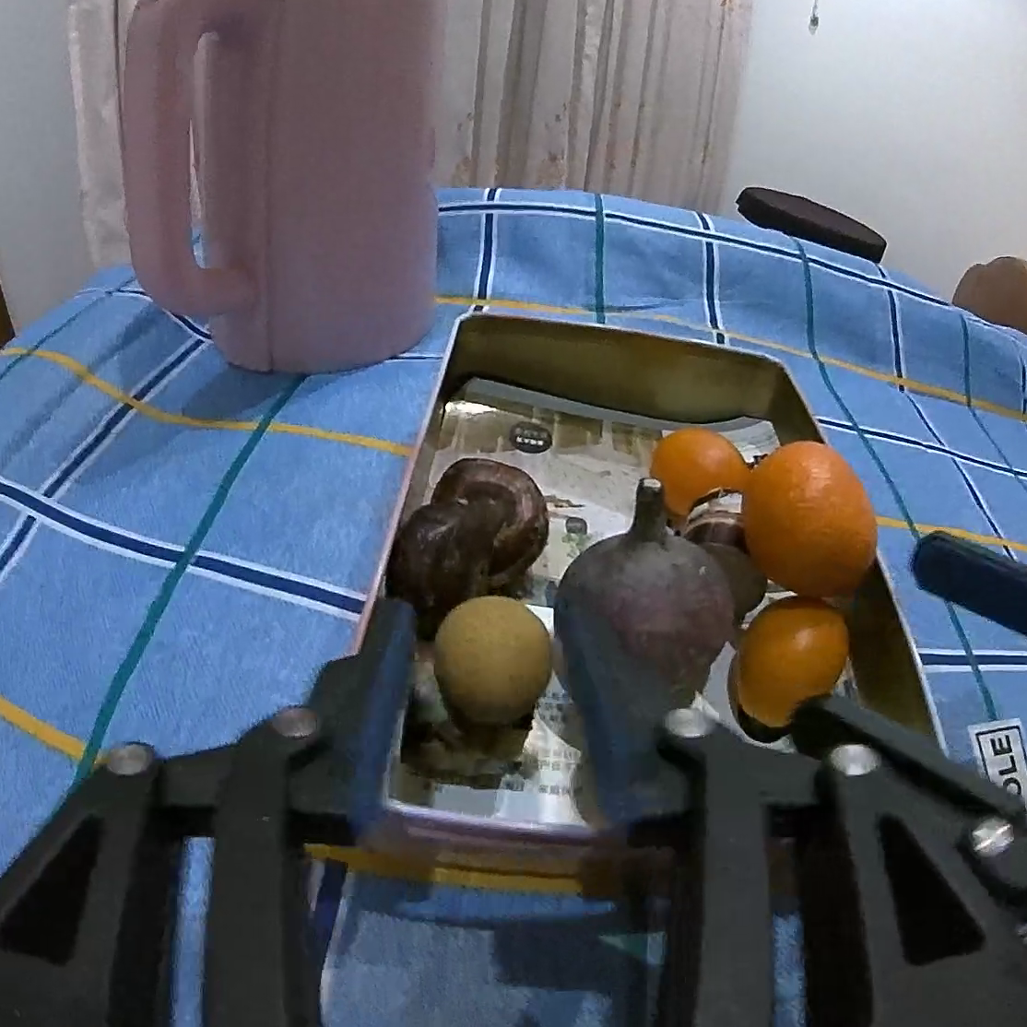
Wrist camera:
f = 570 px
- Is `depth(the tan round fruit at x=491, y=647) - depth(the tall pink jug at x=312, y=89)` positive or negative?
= negative
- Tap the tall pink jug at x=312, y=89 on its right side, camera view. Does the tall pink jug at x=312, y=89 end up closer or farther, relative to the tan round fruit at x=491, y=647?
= farther
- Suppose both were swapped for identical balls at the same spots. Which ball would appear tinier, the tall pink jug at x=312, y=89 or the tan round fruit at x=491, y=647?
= the tall pink jug
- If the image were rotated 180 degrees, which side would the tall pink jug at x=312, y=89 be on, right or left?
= right
